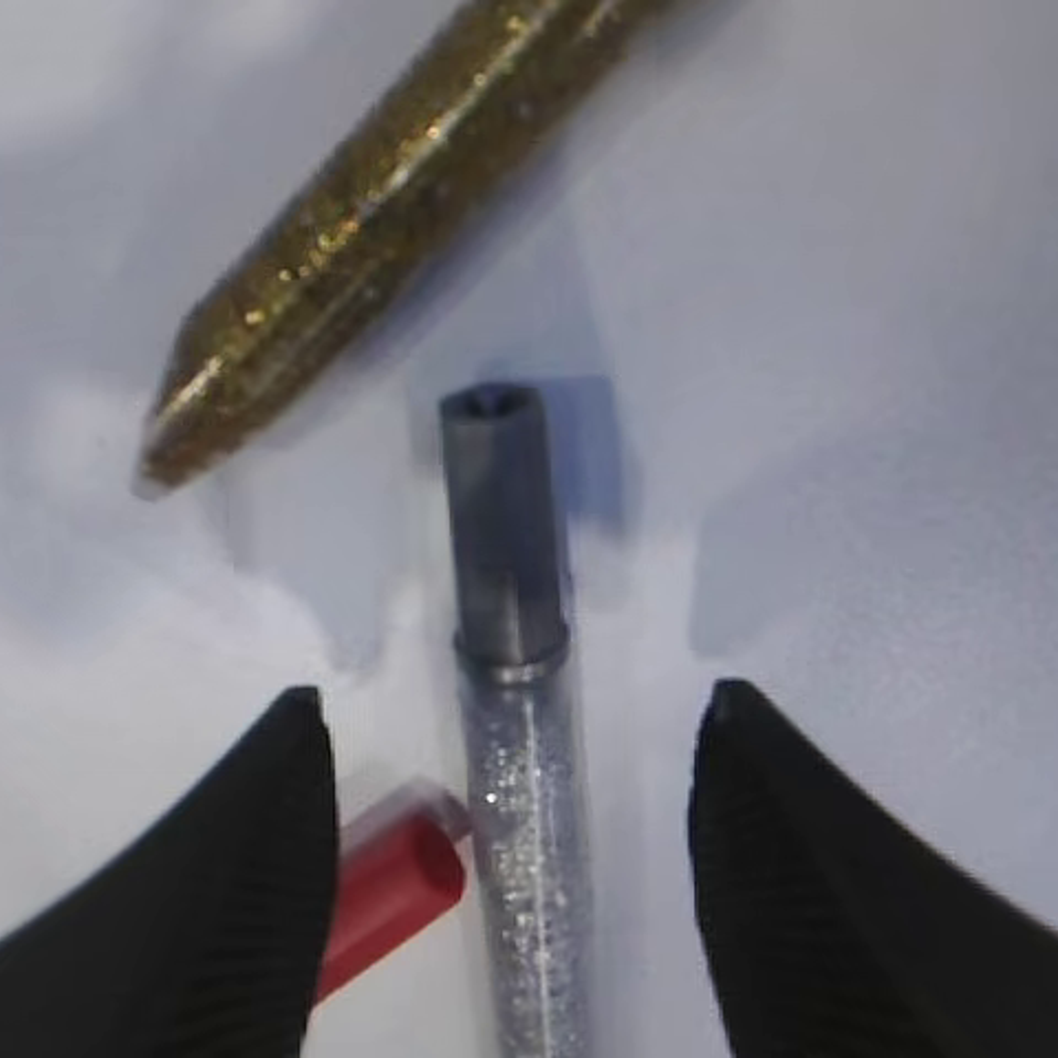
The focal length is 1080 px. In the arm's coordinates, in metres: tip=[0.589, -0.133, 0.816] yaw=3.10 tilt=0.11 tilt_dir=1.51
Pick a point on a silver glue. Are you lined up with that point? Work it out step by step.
Silver glue: at (521, 772)
Spot straight below the gripper: (509, 692)
Offset right in the image ~ 0.002 m
Offset up in the image ~ -0.013 m
Image right, in the arm's axes = (cos(yaw), sin(yaw)) = (cos(3.10), sin(3.10)) = (-0.999, 0.042)
Image up, in the arm's axes = (-sin(yaw), cos(yaw)) = (-0.042, -0.999)
Move = offset right * image right + offset up * image up = 0.002 * (-0.999, 0.042) + (-0.013) * (-0.042, -0.999) = (-0.001, 0.013) m
Target = tip + move = (0.589, -0.133) + (-0.001, 0.013) = (0.588, -0.120) m
Length of the move = sqrt((-0.001)**2 + 0.013**2) = 0.013 m
Lined up (within 0.02 m)? 0.013 < 0.02, so yes
